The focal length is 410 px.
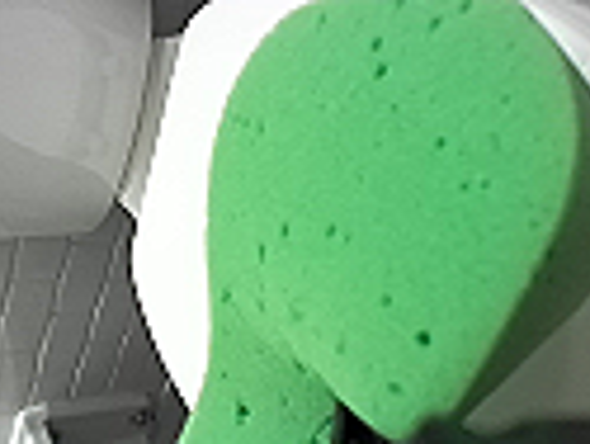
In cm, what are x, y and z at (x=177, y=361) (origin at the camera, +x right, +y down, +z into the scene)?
(-9.8, 11.6, 34.5)

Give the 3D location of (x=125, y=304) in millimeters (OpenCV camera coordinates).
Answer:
(-360, 176, 881)

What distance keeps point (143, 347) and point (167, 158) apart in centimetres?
73.6

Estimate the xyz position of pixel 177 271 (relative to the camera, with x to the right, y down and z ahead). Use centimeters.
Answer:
(-10.0, 4.2, 35.2)

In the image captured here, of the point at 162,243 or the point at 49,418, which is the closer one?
the point at 162,243

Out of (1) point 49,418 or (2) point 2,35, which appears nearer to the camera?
(2) point 2,35

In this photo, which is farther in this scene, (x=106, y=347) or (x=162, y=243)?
(x=106, y=347)

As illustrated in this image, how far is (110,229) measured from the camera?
779 millimetres

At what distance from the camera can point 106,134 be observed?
0.461m

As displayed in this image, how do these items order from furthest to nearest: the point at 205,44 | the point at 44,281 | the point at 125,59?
the point at 44,281
the point at 125,59
the point at 205,44

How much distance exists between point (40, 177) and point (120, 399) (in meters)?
0.734

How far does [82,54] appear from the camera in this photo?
42.1cm

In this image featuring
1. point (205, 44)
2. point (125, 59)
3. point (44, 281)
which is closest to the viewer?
point (205, 44)

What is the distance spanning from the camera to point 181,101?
0.357 meters

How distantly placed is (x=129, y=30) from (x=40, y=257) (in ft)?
1.513

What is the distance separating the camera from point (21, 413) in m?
0.830

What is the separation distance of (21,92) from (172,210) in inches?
7.86

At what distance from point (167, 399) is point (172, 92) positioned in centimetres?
96.6

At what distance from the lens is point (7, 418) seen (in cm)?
82.0

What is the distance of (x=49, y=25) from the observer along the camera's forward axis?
0.399 meters

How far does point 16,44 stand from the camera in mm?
389

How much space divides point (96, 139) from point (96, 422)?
30.08 inches

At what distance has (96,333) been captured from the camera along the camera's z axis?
34.16 inches
